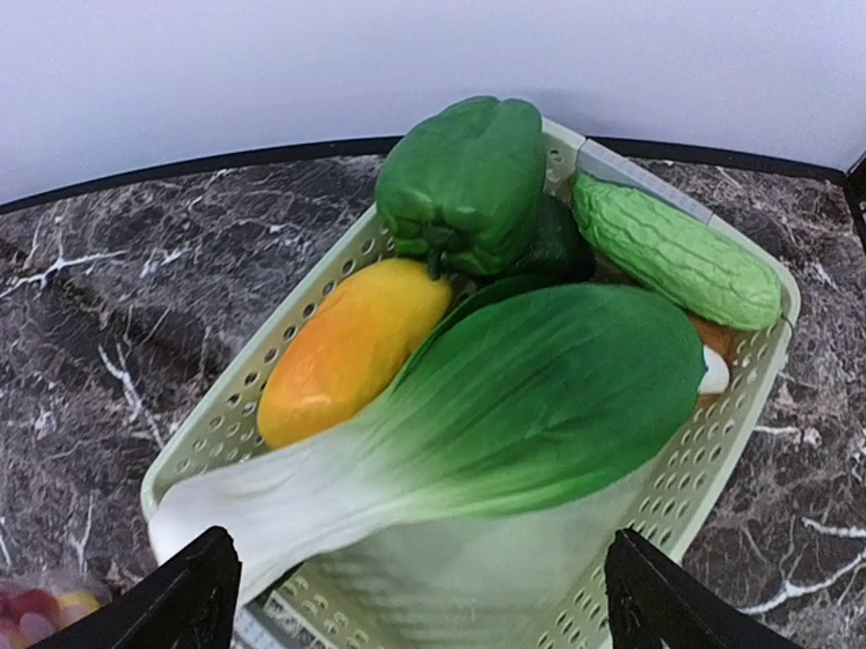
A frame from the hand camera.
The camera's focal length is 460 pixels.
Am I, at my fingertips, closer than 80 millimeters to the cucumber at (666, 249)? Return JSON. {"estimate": false}
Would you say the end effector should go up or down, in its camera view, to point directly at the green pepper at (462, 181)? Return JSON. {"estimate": "up"}
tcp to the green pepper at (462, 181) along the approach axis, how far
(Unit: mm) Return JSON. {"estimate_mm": 126}
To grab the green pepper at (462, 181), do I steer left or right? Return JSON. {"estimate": "right"}
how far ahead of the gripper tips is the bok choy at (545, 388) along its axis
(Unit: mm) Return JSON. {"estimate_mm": 76}
